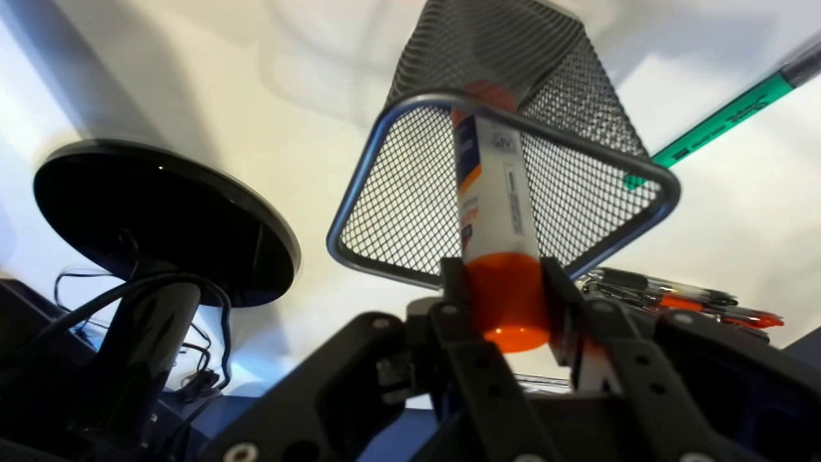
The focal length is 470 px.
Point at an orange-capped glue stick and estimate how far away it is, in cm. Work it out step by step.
Location: (500, 248)
Edge pixels: (461, 234), (534, 224)
Size in the image = √((534 - 461)² + (234 - 224)²) = 74 px
Physical size ≈ 2.5 cm
Distance from the camera = focal length · physical size / size in the image = 470 · 2.5 / 74 = 15.9 cm
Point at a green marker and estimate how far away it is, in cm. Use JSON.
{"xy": [799, 71], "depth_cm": 21.7}
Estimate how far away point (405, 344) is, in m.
0.120
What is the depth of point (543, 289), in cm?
15.4
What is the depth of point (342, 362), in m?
0.104
